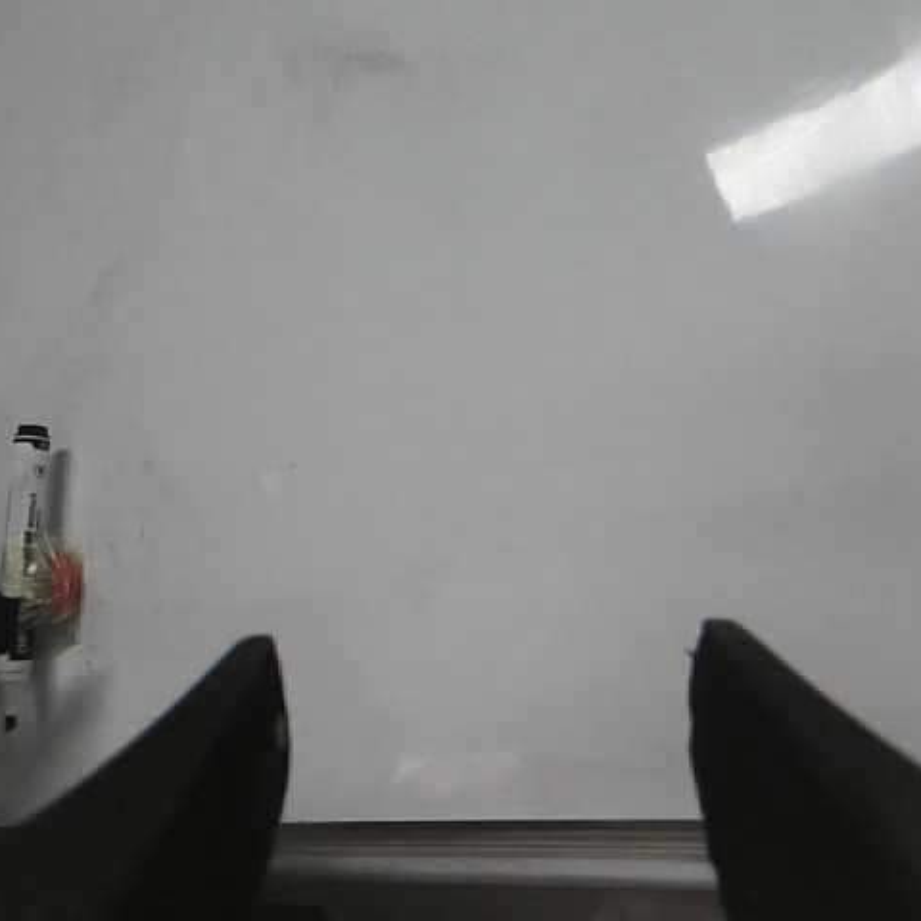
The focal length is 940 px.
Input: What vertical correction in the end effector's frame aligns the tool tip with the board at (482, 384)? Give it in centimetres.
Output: The gripper should go 3.5 cm down.
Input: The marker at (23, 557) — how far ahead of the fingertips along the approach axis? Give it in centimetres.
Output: 28.9 cm.
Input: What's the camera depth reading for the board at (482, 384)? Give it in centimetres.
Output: Its depth is about 35.7 cm.
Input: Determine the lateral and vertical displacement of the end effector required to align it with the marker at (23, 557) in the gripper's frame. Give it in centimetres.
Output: Shift 20.8 cm left and 13.0 cm down.
